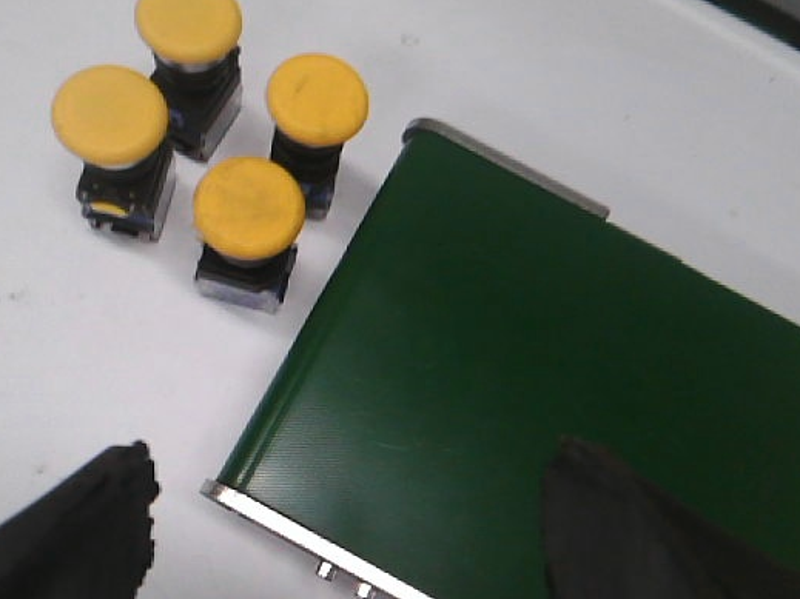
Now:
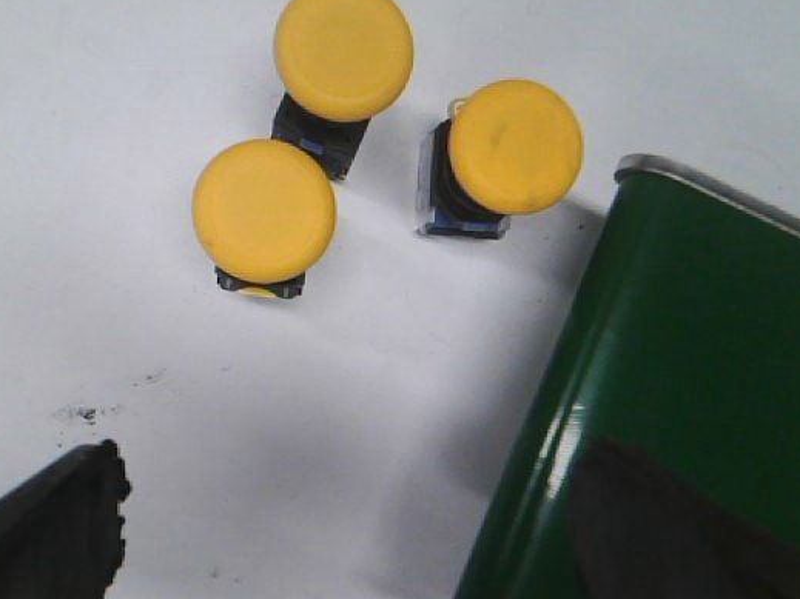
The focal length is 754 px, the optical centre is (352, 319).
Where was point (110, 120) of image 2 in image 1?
[18, 96]
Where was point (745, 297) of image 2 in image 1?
[490, 223]
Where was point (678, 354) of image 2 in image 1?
[436, 259]
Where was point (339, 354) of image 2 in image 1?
[185, 296]
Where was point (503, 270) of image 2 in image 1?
[333, 244]
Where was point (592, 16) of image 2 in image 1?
[417, 69]
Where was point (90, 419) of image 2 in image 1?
out of view
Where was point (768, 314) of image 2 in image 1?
[509, 237]
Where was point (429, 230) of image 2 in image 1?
hidden
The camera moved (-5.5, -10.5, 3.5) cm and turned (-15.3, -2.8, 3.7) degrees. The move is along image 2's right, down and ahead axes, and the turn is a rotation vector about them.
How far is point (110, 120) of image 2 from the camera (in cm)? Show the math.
Match in image 1: (18, 96)
Lens distortion: small
Corrected for the turn = (18, 96) rotated by (15.3, 2.8, -3.7) degrees = (2, -115)
Disparity in y = -115 − 120 = -235 px
Pixels from centre = -115 − 319 = -434 px
Depth = (focal length × move down − pixels from centre × move ahead) / disparity = (754 × (-10.5) − (-434) × 3.5) / (-235) = (-7917 − (-1519)) / (-235) = -6398 / (-235) = 27.2 cm
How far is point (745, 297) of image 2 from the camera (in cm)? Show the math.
Match in image 1: (490, 223)
Lens distortion: small
Corrected for the turn = (490, 223) rotated by (15.3, 2.8, -3.7) degrees = (527, -7)
Disparity in y = -7 − 297 = -304 px
Pixels from centre = -7 − 319 = -326 px
Depth = (focal length × move down − pixels from centre × move ahead) / disparity = (754 × (-10.5) − (-326) × 3.5) / (-304) = (-7917 − (-1141)) / (-304) = -6776 / (-304) = 22.3 cm
